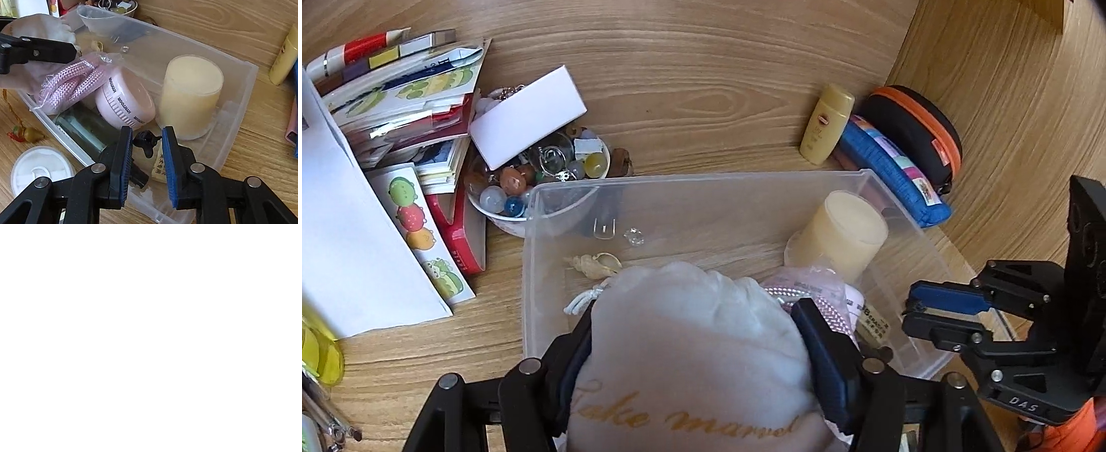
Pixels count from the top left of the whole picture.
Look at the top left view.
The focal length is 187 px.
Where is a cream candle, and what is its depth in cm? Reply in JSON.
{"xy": [190, 94], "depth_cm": 14.8}
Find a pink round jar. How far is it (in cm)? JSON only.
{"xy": [124, 103], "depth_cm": 15.1}
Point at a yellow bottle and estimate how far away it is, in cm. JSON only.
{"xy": [289, 55], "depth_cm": 21.2}
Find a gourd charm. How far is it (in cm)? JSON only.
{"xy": [28, 134], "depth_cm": 17.3}
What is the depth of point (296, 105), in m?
0.197
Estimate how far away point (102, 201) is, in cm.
6.3
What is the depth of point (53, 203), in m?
0.060
